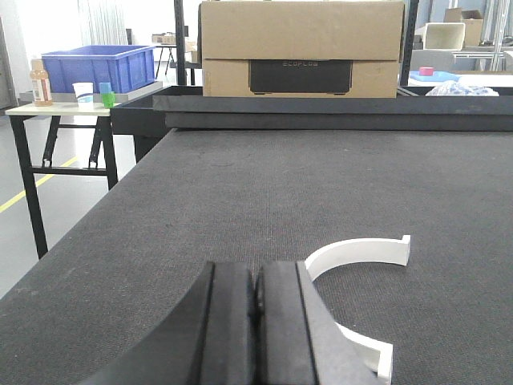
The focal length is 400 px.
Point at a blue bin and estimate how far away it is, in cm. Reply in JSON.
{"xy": [98, 67], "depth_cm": 143.6}
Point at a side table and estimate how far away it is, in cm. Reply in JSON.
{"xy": [59, 110], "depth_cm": 136.5}
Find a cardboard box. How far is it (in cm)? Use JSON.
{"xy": [300, 47], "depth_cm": 90.5}
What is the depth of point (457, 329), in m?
0.324
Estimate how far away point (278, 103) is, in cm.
92.3
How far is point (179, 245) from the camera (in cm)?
45.1
